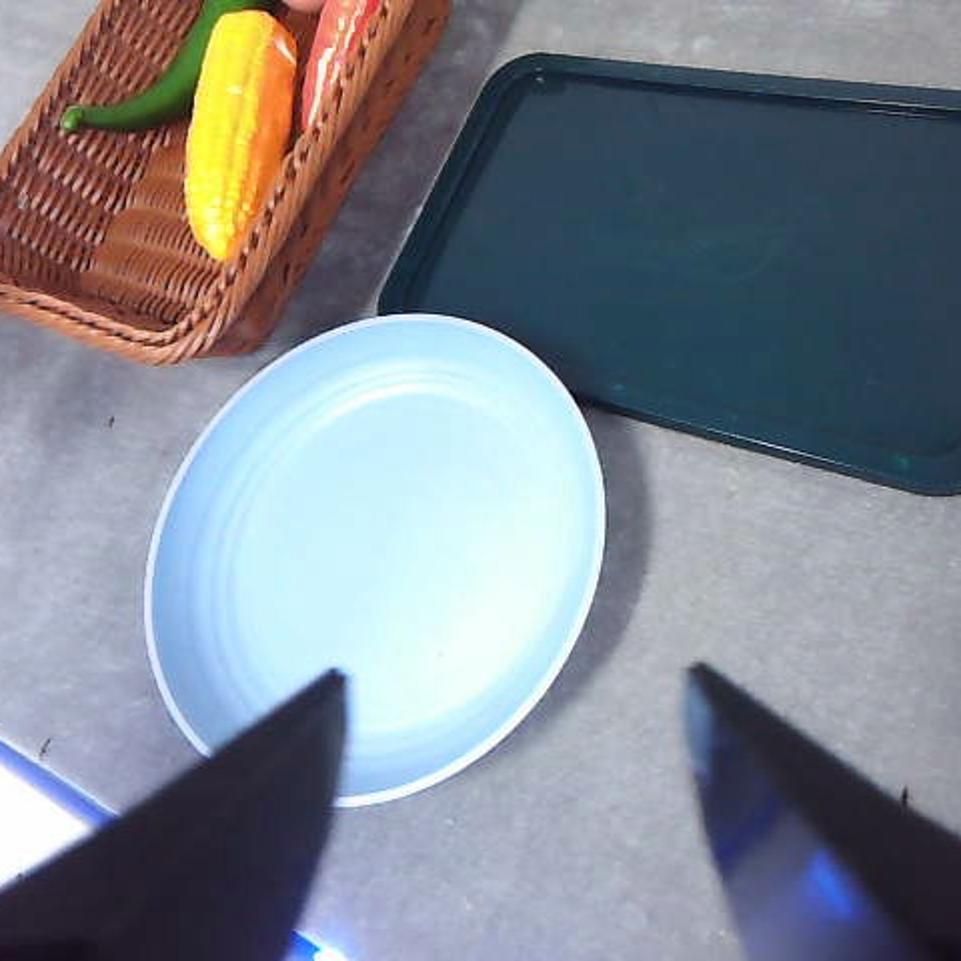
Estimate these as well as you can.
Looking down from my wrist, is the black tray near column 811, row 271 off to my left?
No.

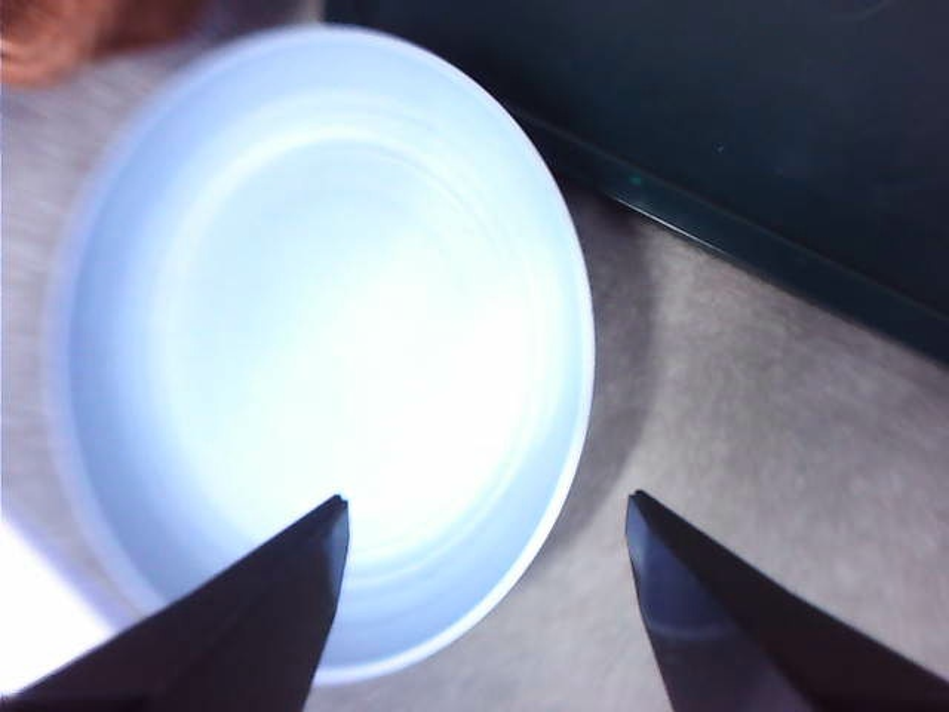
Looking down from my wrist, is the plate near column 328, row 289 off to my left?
Yes.

